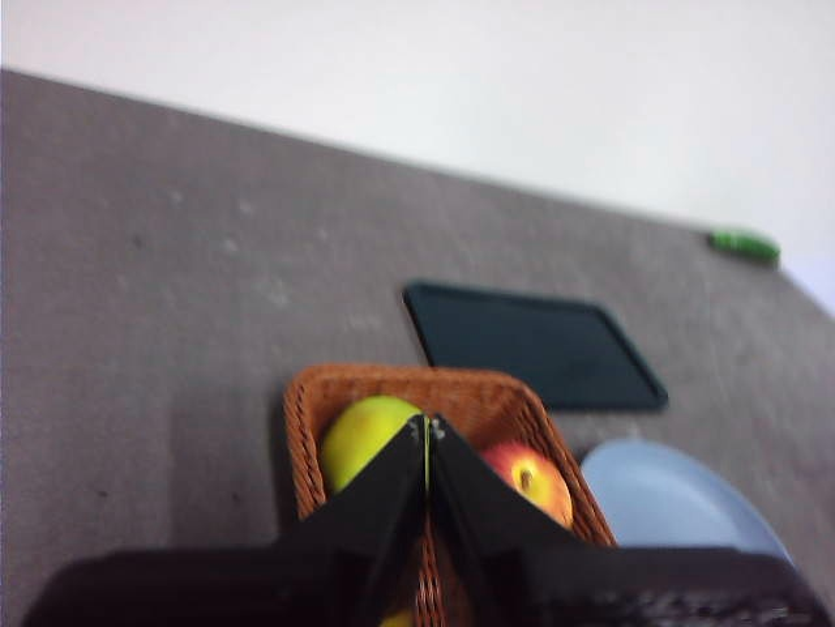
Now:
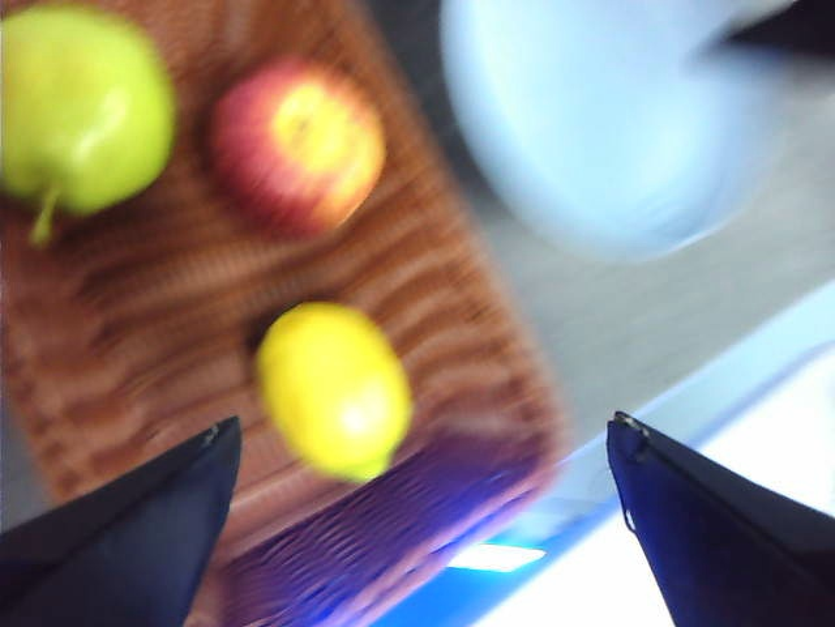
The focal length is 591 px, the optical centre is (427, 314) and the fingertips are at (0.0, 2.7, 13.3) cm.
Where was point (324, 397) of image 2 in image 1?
out of view
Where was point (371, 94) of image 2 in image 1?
[561, 474]
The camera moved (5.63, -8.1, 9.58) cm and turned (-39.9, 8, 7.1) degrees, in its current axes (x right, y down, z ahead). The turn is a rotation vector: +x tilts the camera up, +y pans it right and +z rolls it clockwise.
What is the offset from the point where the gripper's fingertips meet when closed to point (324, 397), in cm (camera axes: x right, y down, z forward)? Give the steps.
Same point in image 1: out of view, so can't triangulate
Estimated depth ≈ 23.0 cm
Right of the camera = (x - centre x) × depth / focal length = (324 - 427) × 23.0 / 591 = -4.0 cm
Down from the camera = (y - centre y) × depth / focal length = (397 - 314) × 23.0 / 591 = 3.2 cm
Offset = (right, down, depth) - fingertips = (-4.0, 3.2, 23.0) - (0.0, 2.7, 13.3) = (-4.0, 0.5, 9.7) cm
Between the fingers? no
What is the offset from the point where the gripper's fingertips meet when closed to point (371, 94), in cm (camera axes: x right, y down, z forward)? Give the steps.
Same point in image 1: (561, 474)
Lens distortion: small
With the camera's turn undone = (561, 474) rotated by (39.9, -8, -7.1) degrees = (472, 29)
Disparity in x = 472 - 371 = 101 px
Pixels from centre = 472 - 427 = 45 px
Depth = (focal length × move right - pixels from centre × move ahead) / disparity = (591 × 5.63 - 45 × 9.58) / 101 = (3327.33 - 431.1) / 101 = 2896.23 / 101 = 28.7 cm
Right of the camera = (x - centre x) × depth / focal length = (371 - 427) × 28.7 / 591 = -2.7 cm
Down from the camera = (y - centre y) × depth / focal length = (94 - 314) × 28.7 / 591 = -10.7 cm
Offset = (right, down, depth) - fingertips = (-2.7, -10.7, 28.7) - (0.0, 2.7, 13.3) = (-2.7, -13.4, 15.4) cm
Between the fingers? no
